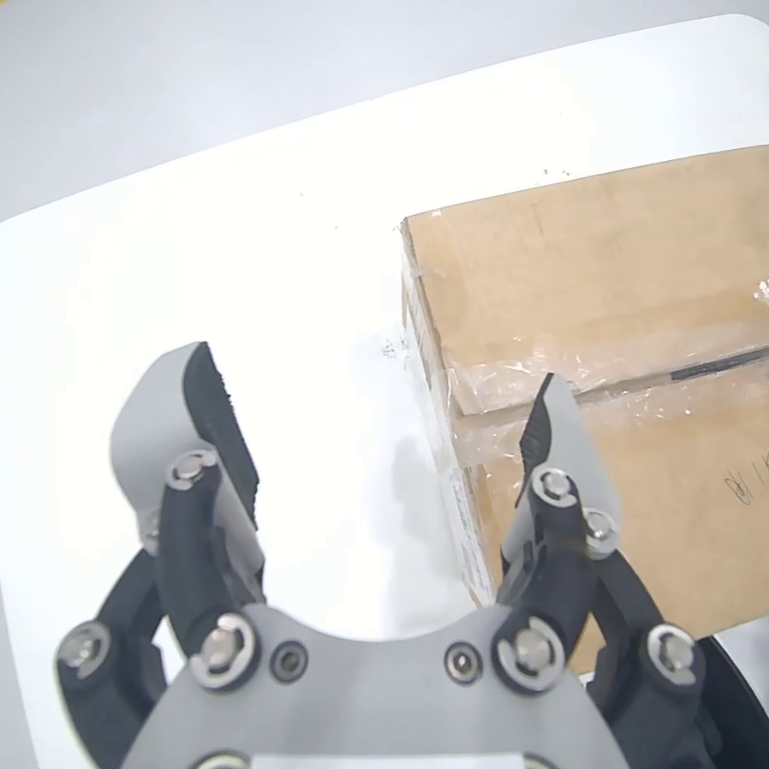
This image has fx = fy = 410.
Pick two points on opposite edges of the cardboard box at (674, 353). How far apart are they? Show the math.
Physical size ≈ 24.1 cm
Endpoints: (638, 169), (729, 625)
Size in the image = √((729 − 638)² + (625 − 169)²) = 465 px
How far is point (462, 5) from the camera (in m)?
1.236
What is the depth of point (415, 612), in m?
0.332
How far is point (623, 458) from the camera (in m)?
0.191
